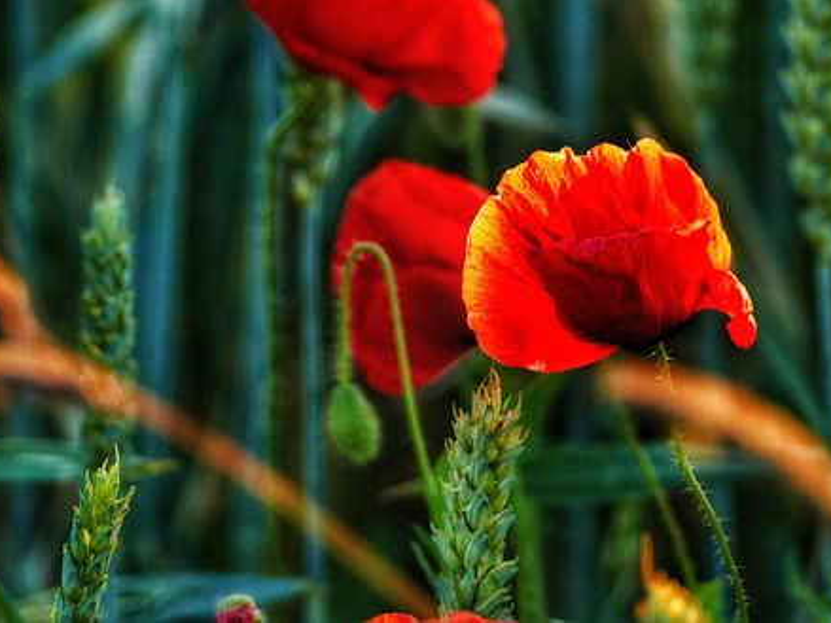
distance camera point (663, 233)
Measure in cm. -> The camera is 58.9 cm from point (663, 233).
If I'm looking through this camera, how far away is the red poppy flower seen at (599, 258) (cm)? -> It's about 58.8 cm away.
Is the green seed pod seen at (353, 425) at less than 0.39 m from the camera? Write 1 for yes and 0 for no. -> 0
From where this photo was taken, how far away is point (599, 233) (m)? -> That's 0.604 m.
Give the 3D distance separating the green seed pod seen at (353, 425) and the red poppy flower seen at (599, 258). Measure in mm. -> It's about 97 mm.
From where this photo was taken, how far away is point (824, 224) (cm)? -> I'd estimate 76.7 cm.
